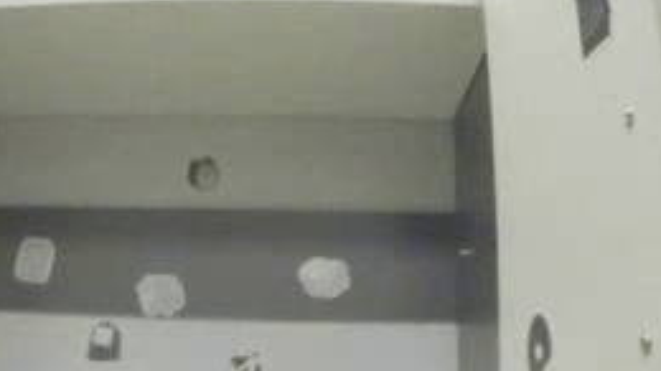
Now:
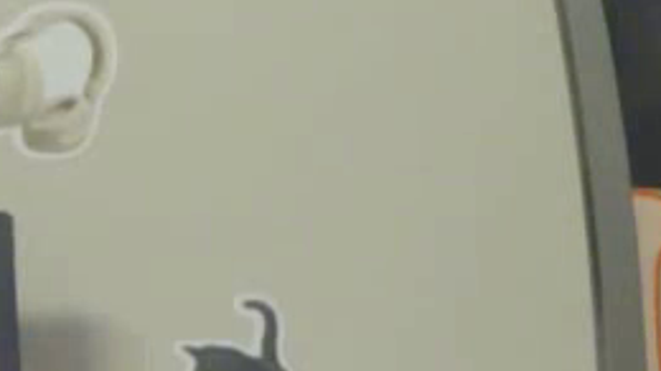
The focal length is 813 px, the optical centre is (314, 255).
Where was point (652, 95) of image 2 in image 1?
hidden
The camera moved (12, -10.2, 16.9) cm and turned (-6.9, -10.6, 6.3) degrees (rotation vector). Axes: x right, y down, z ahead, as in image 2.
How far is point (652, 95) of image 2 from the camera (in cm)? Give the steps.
In image 1: hidden, so can't triangulate
Depth by eye ≈ 63.1 cm
